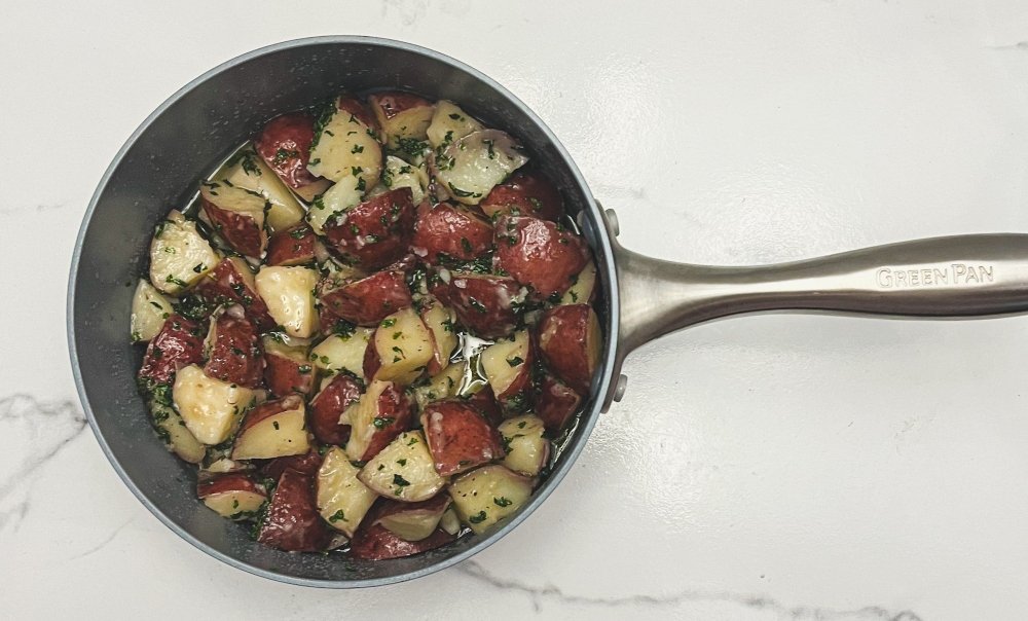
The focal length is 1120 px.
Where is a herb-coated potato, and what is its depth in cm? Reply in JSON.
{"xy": [539, 253], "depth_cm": 37.2}
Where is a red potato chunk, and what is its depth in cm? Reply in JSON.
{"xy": [392, 543], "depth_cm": 38.6}
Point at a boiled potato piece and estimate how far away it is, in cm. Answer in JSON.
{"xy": [477, 165], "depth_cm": 39.2}
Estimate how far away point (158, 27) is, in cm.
43.9
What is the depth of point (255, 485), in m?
0.391
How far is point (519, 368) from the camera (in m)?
0.383
